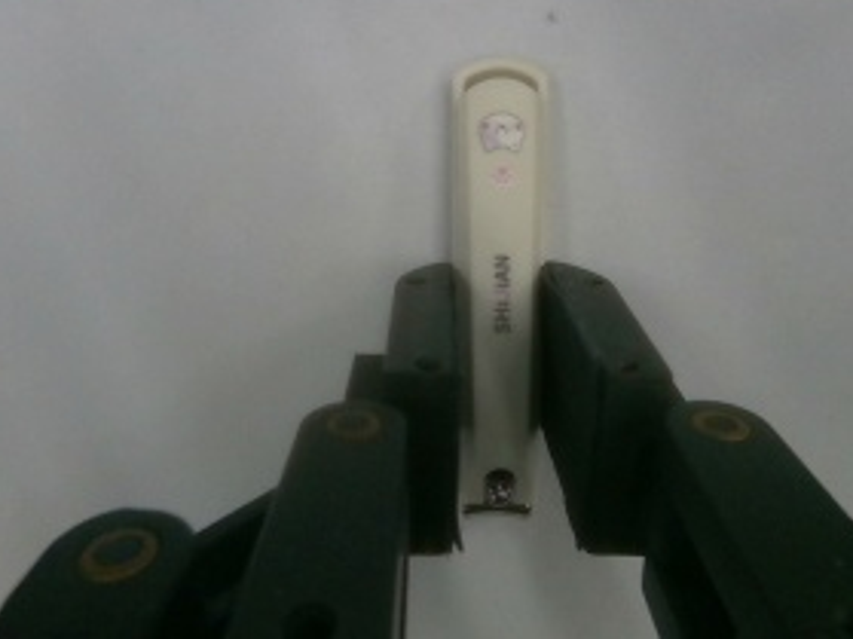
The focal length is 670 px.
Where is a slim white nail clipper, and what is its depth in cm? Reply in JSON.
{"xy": [502, 87], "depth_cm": 9.2}
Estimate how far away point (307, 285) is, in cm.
11.2
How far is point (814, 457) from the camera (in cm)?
11.1
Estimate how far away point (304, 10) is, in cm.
11.0
